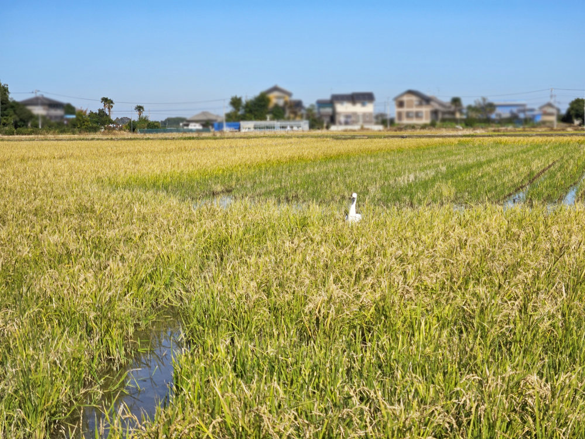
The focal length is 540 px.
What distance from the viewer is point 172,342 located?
12.2 ft

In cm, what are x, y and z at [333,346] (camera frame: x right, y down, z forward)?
(21, 65, 275)

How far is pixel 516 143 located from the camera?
1122 inches

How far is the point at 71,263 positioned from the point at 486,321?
346 cm

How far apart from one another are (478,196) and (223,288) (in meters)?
6.91

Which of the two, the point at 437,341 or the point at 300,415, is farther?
the point at 437,341

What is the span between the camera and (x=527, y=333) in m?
2.98

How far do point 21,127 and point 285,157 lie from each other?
28410mm

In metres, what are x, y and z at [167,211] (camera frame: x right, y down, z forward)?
(-1.68, -0.11, 7.26)

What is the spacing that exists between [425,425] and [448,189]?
26.5 ft

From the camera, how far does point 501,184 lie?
1089 centimetres

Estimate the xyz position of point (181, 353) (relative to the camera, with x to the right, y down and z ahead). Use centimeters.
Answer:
(-65, 78, 314)

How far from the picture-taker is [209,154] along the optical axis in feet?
61.1

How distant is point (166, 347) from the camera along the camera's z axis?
3707mm

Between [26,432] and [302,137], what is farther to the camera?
[302,137]

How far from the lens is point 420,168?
14.4 meters

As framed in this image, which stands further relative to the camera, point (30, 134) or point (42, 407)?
point (30, 134)

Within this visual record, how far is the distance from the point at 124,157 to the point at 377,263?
47.9 ft

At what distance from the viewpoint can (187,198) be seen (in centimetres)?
954

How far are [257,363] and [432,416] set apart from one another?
0.93 metres

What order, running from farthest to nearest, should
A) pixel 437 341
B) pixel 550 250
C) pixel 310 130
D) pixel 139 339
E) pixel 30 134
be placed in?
pixel 310 130 → pixel 30 134 → pixel 550 250 → pixel 139 339 → pixel 437 341

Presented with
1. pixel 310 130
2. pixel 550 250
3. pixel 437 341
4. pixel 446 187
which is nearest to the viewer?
pixel 437 341

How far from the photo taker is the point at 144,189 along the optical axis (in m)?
10.5
